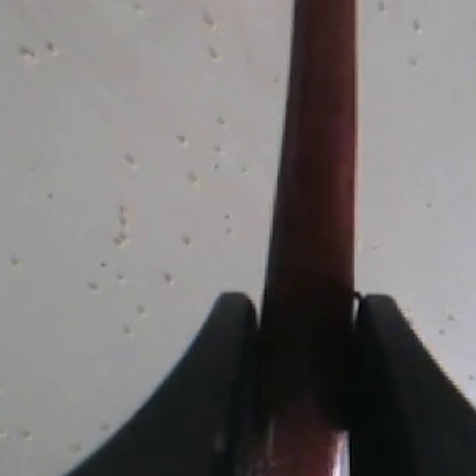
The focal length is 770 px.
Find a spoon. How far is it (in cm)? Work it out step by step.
Position in the image: (306, 319)
Edges: (281, 155), (355, 158)
Size in pixels = √((355 - 281)² + (158 - 155)²) = 74 px
Real size ≈ 1.1 cm
Distance = focal length · real size / size in pixels = 770 · 1.1 / 74 = 11.4 cm
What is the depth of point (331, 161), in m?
0.110
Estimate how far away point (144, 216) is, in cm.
22.4
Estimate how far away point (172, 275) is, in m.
0.235
